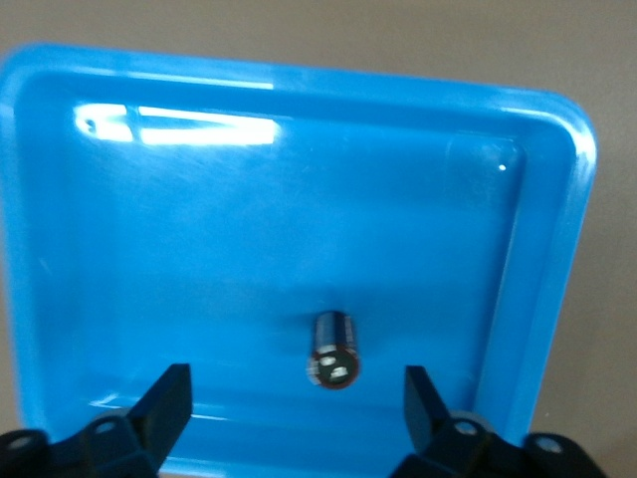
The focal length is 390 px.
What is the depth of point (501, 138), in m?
0.233
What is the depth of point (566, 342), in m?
0.267
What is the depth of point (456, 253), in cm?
25.1
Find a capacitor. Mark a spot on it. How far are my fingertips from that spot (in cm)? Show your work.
Where the fingertips would meet: at (297, 389), depth ≈ 16.4 cm
Capacitor: at (334, 350), depth ≈ 21.9 cm
Ahead = object depth - fingertip depth = 21.9 - 16.4 = 5.5 cm
Right of the fingertips ≈ 1.8 cm
Down from the fingertips ≈ -0.2 cm
Straight-line distance = sqrt(ahead^2 + right^2 + down^2) = sqrt(5.5^2 + 1.8^2 + (-0.2)^2) = 5.8 cm
